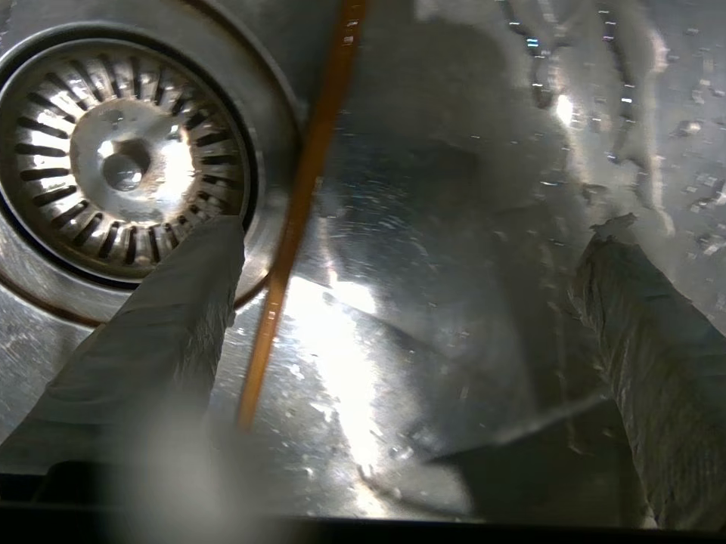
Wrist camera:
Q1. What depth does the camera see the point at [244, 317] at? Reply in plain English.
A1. The camera is separated from the point at [244, 317] by 19.0 centimeters.

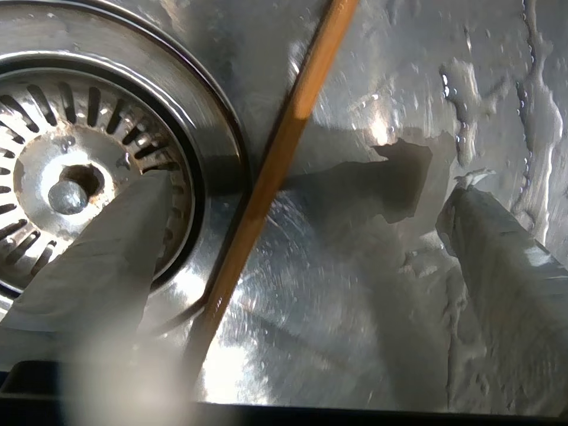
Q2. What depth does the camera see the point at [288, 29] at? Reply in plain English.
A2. The camera is separated from the point at [288, 29] by 12.7 centimeters.

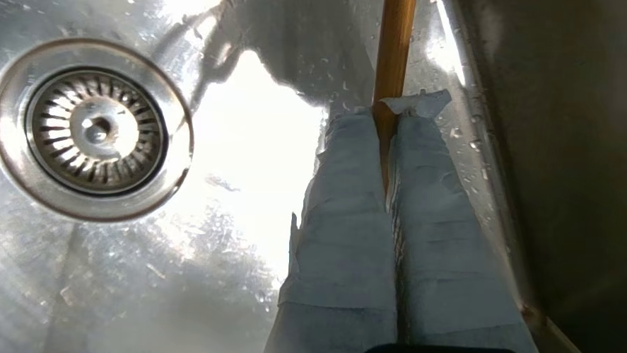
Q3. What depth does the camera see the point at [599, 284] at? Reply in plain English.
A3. The camera is separated from the point at [599, 284] by 24.9 centimeters.

